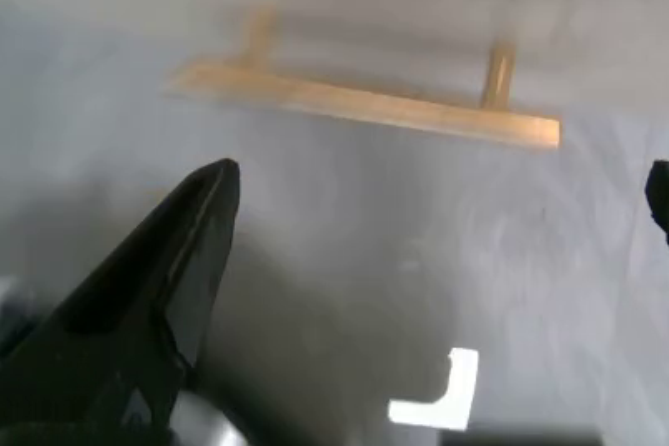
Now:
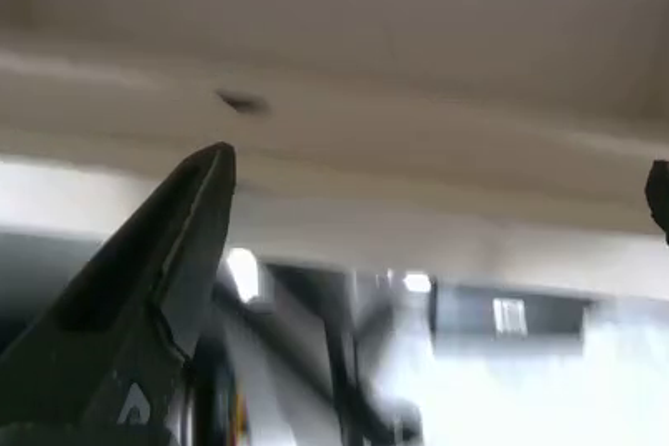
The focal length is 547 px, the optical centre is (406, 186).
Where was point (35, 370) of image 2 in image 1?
on the gripper
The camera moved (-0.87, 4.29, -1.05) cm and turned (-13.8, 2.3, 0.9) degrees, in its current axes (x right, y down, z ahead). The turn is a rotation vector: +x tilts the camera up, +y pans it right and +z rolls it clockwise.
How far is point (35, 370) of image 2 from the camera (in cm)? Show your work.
Match in image 1: it moves with the camera, so can't triangulate
Depth by eye: about 6.7 cm
